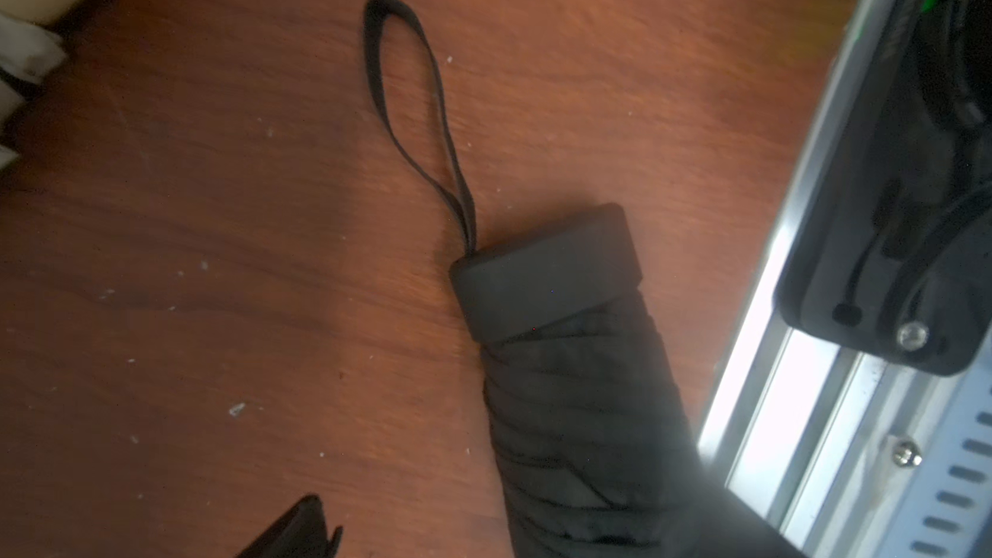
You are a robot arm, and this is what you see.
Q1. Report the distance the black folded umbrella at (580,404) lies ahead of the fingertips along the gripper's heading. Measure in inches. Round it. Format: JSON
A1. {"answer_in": 1}

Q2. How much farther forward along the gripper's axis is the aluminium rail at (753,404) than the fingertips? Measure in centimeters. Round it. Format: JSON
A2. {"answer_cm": 5}

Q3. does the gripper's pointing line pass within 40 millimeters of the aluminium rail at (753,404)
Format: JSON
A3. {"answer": false}

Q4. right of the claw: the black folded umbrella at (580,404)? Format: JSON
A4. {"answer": true}

